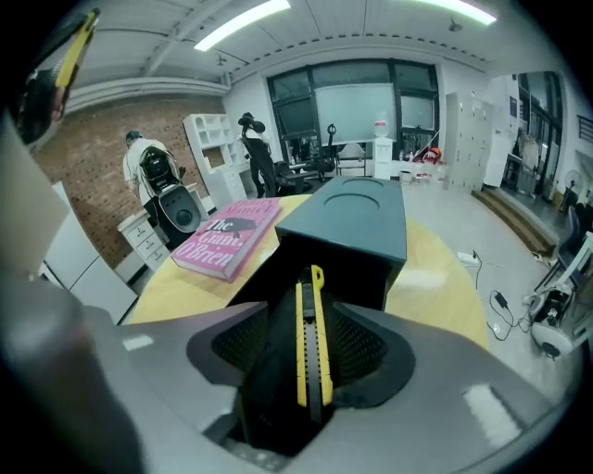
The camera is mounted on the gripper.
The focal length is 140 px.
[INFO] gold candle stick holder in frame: No
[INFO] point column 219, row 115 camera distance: 2.1 metres
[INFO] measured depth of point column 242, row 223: 0.3 metres
